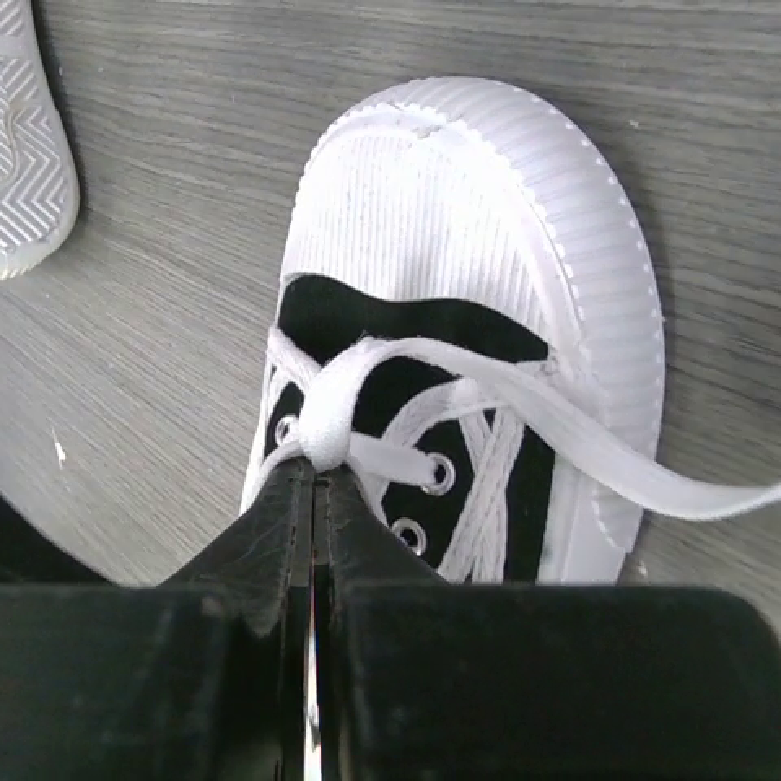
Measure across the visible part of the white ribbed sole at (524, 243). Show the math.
True size ≈ 8.5 cm
Opposite edges: (317, 144), (659, 308)
Size in the image = √((659 − 317)² + (308 − 144)²) = 379 px
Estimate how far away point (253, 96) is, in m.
0.236
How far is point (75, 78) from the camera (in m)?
0.313
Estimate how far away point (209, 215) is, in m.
0.261
